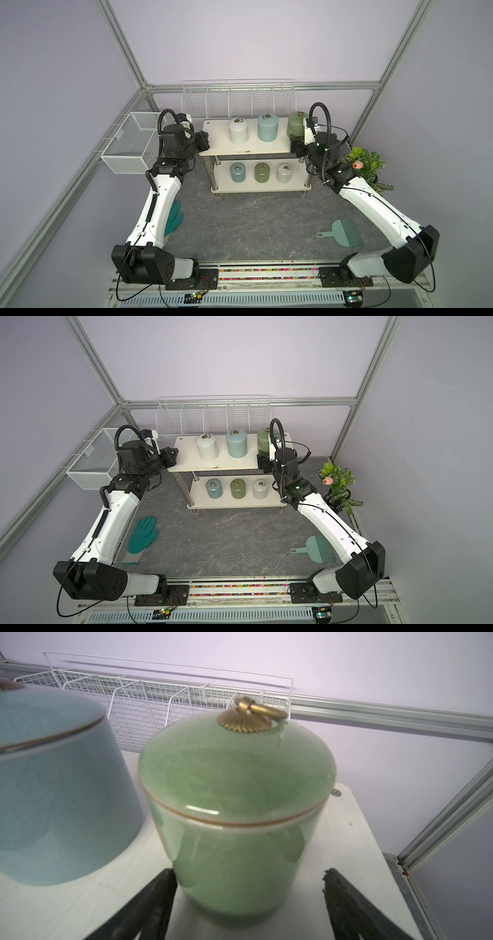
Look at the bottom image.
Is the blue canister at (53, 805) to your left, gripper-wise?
Yes
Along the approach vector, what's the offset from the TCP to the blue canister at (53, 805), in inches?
0.3 inches from the fingertips.
